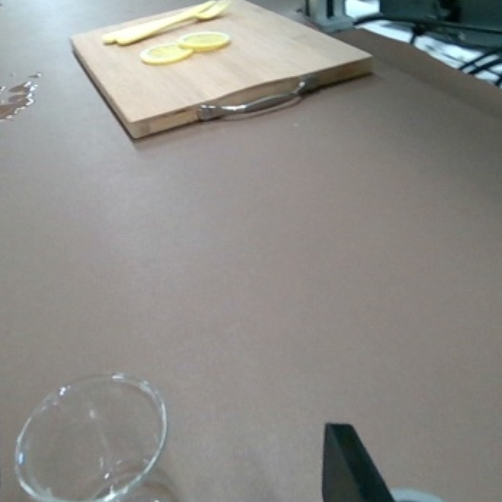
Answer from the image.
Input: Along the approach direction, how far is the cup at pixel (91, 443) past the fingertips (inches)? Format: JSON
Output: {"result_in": 2.7}
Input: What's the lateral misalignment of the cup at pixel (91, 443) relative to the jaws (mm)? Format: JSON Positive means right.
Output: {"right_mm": -36}
